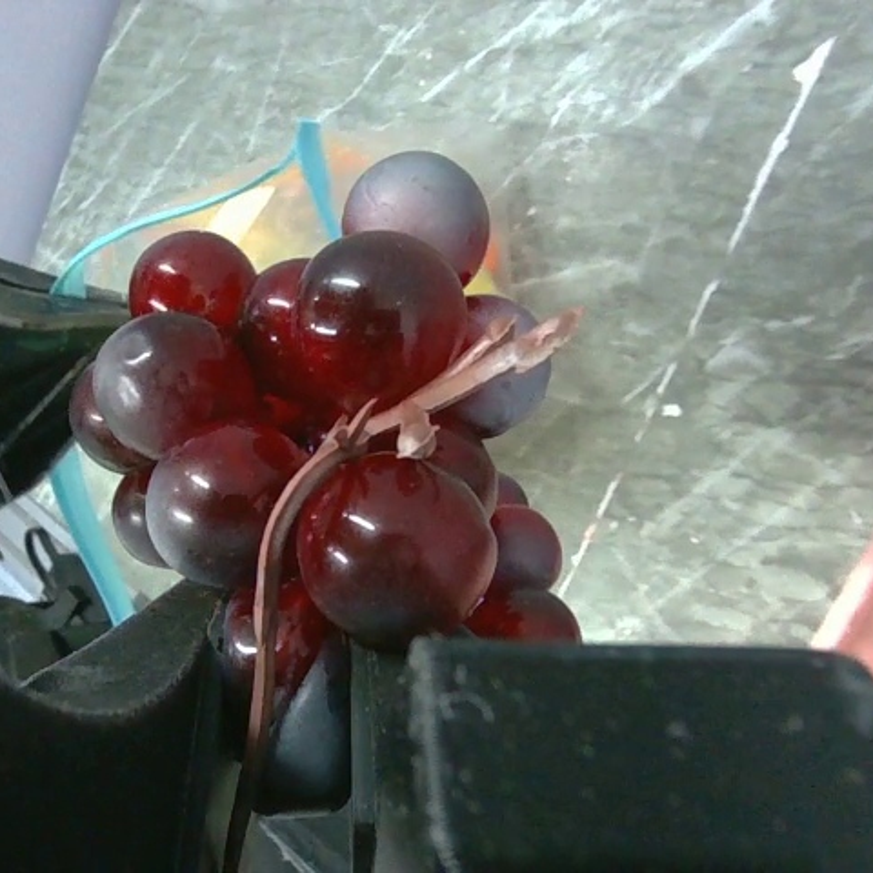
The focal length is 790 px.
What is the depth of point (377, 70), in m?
0.478
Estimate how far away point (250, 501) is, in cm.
9.6
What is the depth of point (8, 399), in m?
0.217
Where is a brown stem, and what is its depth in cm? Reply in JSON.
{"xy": [504, 353], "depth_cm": 10.2}
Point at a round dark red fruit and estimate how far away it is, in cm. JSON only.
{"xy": [391, 544], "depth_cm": 8.6}
